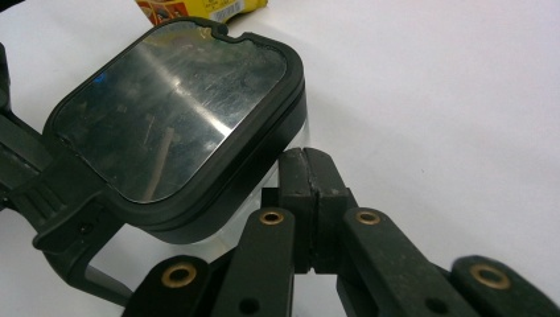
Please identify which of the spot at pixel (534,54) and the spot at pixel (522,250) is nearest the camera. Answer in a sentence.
Of the spot at pixel (534,54) and the spot at pixel (522,250), the camera is closer to the spot at pixel (522,250).
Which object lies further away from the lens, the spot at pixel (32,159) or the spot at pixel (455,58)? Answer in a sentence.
As for the spot at pixel (32,159) and the spot at pixel (455,58), the farther away is the spot at pixel (455,58).
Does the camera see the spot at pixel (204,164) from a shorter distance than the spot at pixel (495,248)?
Yes
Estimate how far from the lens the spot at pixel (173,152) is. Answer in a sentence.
The spot at pixel (173,152) sits 9.0 cm from the camera.
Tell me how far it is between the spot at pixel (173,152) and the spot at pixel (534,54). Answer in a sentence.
distance from the spot at pixel (173,152) to the spot at pixel (534,54) is roughly 23.3 cm
